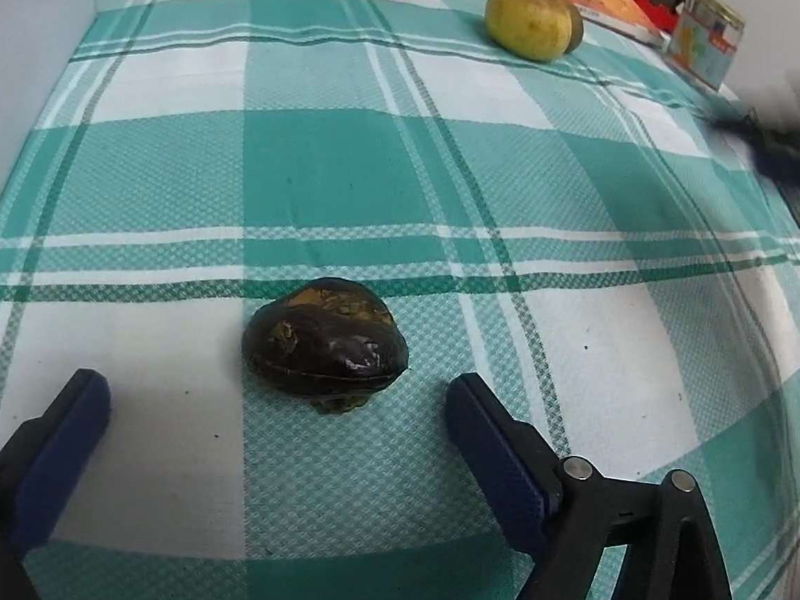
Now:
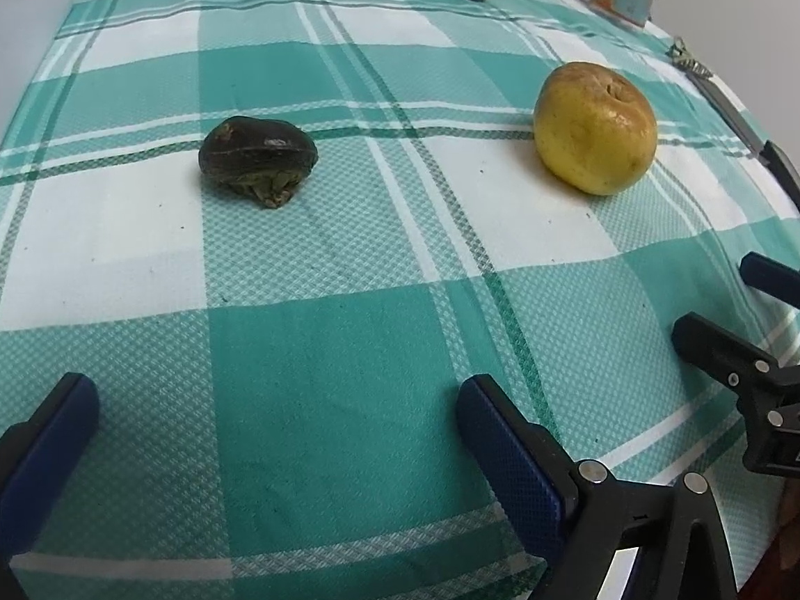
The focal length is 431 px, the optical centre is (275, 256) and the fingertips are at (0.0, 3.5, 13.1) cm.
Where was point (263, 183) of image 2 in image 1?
[330, 400]
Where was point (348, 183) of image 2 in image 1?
[433, 378]
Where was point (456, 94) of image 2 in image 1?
[559, 212]
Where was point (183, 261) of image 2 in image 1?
[216, 490]
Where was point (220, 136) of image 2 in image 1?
[278, 341]
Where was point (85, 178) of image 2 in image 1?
[87, 317]
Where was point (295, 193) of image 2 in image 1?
[366, 395]
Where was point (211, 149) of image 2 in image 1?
[263, 352]
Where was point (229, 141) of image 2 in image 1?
[290, 355]
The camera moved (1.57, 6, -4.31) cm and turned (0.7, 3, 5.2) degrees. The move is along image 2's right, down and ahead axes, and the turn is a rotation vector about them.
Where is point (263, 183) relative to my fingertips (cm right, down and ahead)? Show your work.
Match in image 1: (330, 400)
Lens distortion: small
Corrected for the turn = (330, 400) rotated by (-0.7, -3, -5.2) degrees = (320, 400)
Disparity in y = 400 - 183 = 217 px
Pixels from centre = 400 - 256 = 144 px
Depth = (focal length * move down - pixels from centre * move ahead) / disparity = (431 * 6 - 144 * (-4.31)) / 217 = (2586 - (-620.64)) / 217 = 3206.64 / 217 = 14.8 cm
Right of the camera = (x - centre x) * depth / focal length = (263 - 275) * 14.8 / 431 = -0.4 cm
Down from the camera = (y - centre y) * depth / focal length = (183 - 256) * 14.8 / 431 = -2.5 cm
From the fingertips = (right, down, depth) - fingertips = (-0.4, -2.5, 14.8) - (0.0, 3.5, 13.1) = (-0.4, -6.0, 1.7) cm
Between the fingers? no
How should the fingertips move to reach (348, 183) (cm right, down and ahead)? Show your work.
Match in image 1: (433, 378)
Lens distortion: small
Corrected for the turn = (433, 378) rotated by (-0.7, -3, -5.2) degrees = (419, 368)
Disparity in y = 368 - 183 = 185 px
Pixels from centre = 368 - 256 = 112 px
Depth = (focal length * move down - pixels from centre * move ahead) / disparity = (431 * 6 - 112 * (-4.31)) / 185 = (2586 - (-482.72)) / 185 = 3068.72 / 185 = 16.6 cm
Right of the camera = (x - centre x) * depth / focal length = (348 - 275) * 16.6 / 431 = 2.8 cm
Down from the camera = (y - centre y) * depth / focal length = (183 - 256) * 16.6 / 431 = -2.8 cm
From the fingertips = (right, down, depth) - fingertips = (2.8, -2.8, 16.6) - (0.0, 3.5, 13.1) = (2.8, -6.3, 3.5) cm
Between the fingers? no
